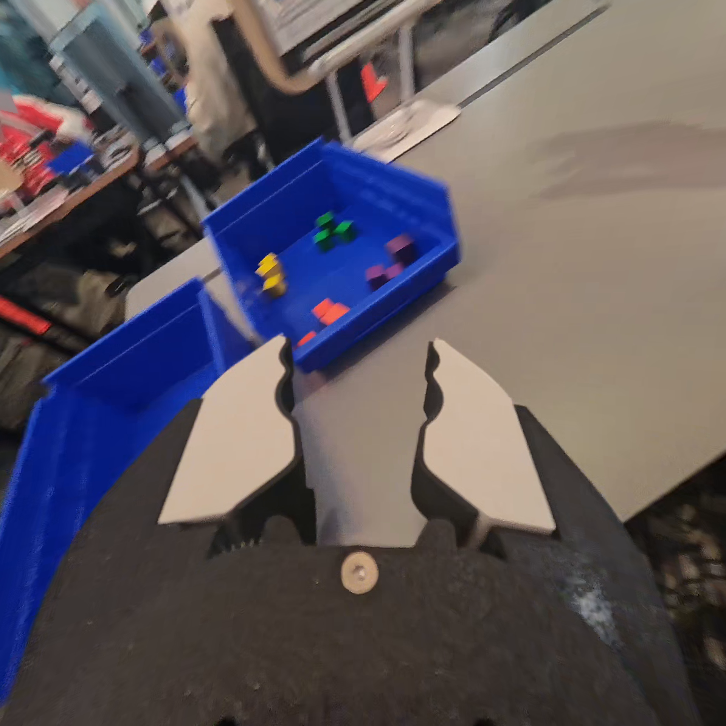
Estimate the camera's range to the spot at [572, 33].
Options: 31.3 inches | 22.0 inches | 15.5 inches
22.0 inches
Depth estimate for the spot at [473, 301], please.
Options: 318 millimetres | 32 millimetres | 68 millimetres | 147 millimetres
318 millimetres
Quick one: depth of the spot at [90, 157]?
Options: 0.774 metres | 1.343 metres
1.343 metres
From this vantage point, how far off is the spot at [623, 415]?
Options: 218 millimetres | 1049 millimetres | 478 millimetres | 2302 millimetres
218 millimetres
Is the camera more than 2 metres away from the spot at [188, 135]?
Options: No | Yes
No
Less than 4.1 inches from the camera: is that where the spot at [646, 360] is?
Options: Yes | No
No
